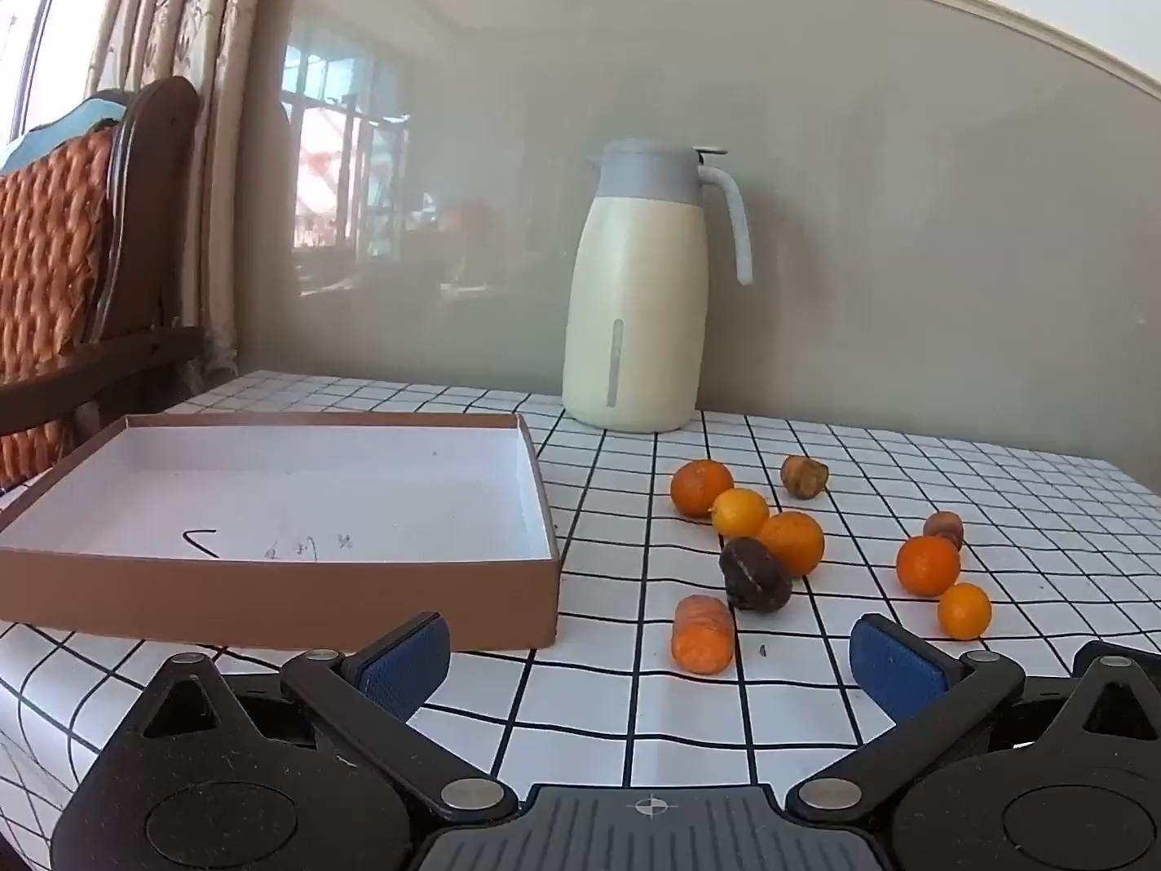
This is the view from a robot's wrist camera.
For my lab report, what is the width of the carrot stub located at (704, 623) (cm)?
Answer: Around 2.7 centimetres, I'd say.
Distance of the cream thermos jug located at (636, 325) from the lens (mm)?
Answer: Roughly 528 millimetres.
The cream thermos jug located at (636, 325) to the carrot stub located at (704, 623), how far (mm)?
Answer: They're about 335 millimetres apart.
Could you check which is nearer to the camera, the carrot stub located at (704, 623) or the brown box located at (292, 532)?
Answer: That would be the carrot stub.
